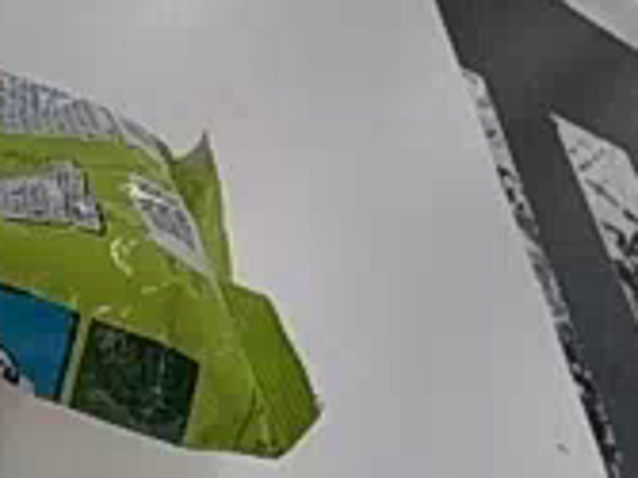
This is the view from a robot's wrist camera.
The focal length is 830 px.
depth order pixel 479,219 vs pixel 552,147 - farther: Pixel 552,147
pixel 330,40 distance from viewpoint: 55.5 cm
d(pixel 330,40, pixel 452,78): 12.5 cm
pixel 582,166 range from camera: 281.0 cm
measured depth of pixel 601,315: 234.2 cm
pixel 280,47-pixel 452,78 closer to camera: Pixel 280,47
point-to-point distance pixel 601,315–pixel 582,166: 63.9 cm
